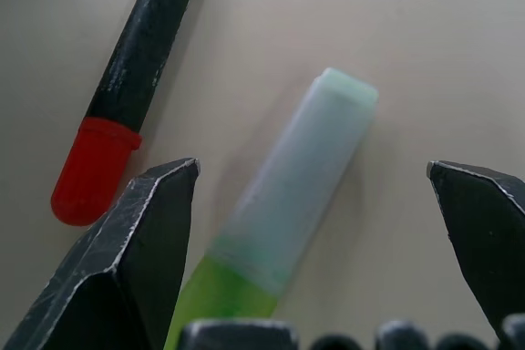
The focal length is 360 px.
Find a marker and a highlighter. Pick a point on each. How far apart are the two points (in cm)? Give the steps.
Marker: at (128, 85), depth ≈ 12.6 cm
Highlighter: at (297, 194), depth ≈ 11.8 cm
Offset in the image plane ≈ 7.0 cm
Depth offset = 12.6 - 11.8 = 0.8 cm
Total distance = sqrt(offset in the image plane^2 + depth offset^2) = sqrt(7.0^2 + 0.8^2) = 7.0 cm
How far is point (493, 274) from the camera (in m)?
0.073
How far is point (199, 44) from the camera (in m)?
0.148
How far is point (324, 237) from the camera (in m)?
0.121
